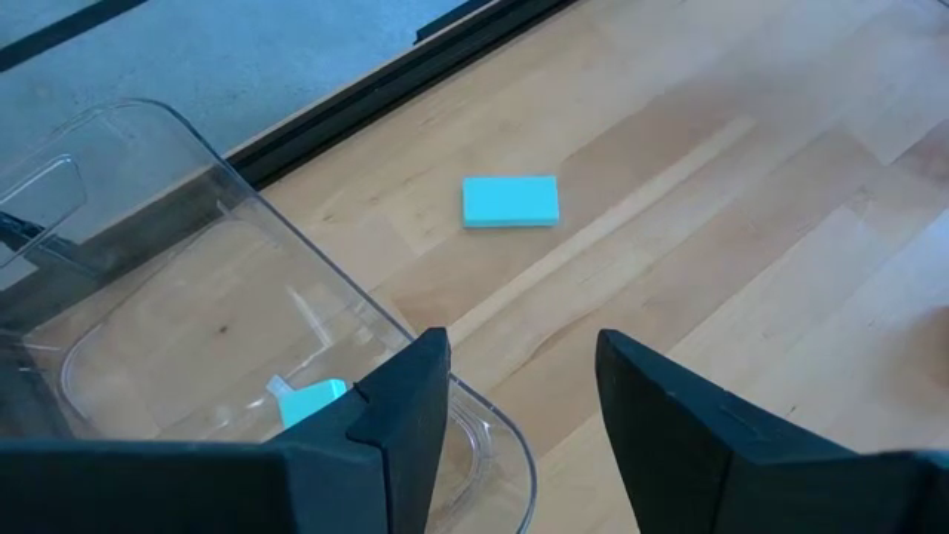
Question: Suppose the teal block at pixel x=301, y=402 stays put and the mint-teal block at pixel x=506, y=200 gets nudged away from it. Seen from the camera, does the mint-teal block at pixel x=506, y=200 slide right or left?
a. left
b. right
Answer: b.

Question: Would pushing the mint-teal block at pixel x=506, y=200 to the left, as seen from the camera, move it toward the teal block at pixel x=301, y=402?
a. no
b. yes
Answer: b.

